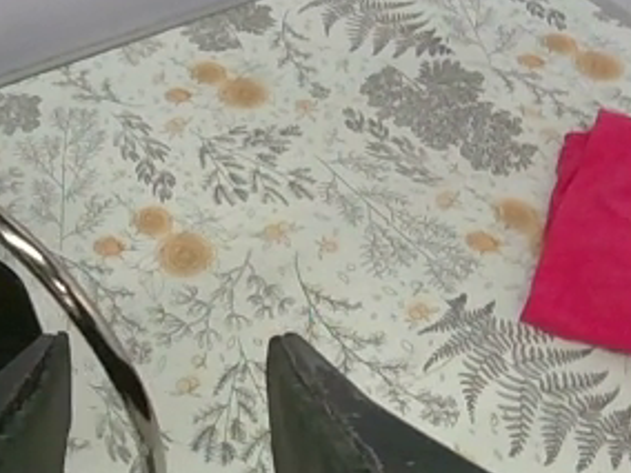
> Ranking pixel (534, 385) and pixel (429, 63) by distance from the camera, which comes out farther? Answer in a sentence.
Of pixel (534, 385) and pixel (429, 63), the one with the larger depth is pixel (429, 63).
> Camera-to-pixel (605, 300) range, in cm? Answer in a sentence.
Measured from the camera, pixel (605, 300) is 58.9 centimetres away.
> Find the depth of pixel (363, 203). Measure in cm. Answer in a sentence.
The camera's distance to pixel (363, 203) comes out to 65.6 centimetres.
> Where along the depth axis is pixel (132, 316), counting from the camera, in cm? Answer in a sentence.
The range from the camera to pixel (132, 316) is 57.0 centimetres.
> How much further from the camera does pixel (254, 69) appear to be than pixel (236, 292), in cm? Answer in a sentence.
Behind pixel (236, 292), at a greater camera distance, sits pixel (254, 69), by 15.9 centimetres.
